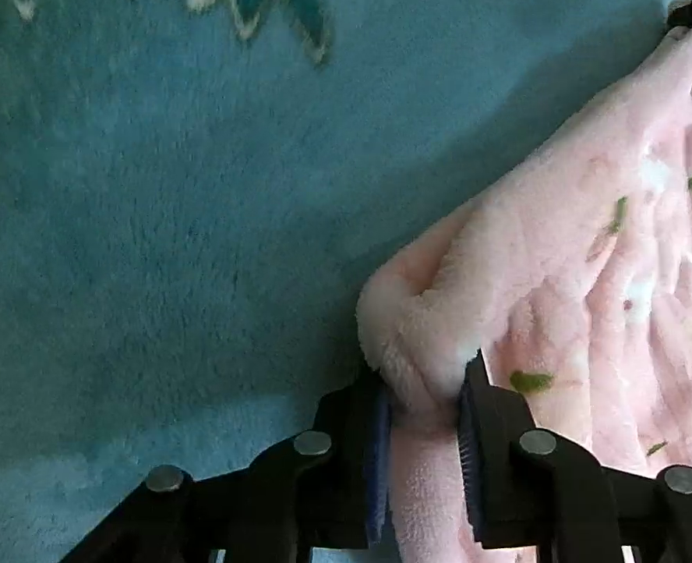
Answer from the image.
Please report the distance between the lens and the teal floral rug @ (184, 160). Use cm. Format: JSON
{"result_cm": 9.9}
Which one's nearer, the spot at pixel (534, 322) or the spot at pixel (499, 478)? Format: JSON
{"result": "spot at pixel (499, 478)"}
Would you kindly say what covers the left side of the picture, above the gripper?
It is a soft, fuzzy teal fabric, such as a blanket or rug.
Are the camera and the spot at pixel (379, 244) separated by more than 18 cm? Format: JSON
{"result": false}
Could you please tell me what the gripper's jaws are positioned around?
The gripper's jaws are on either side of a folded edge of the soft pink fabric.
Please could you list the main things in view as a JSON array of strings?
["pink plush fabric", "teal fuzzy fabric", "black robot gripper"]
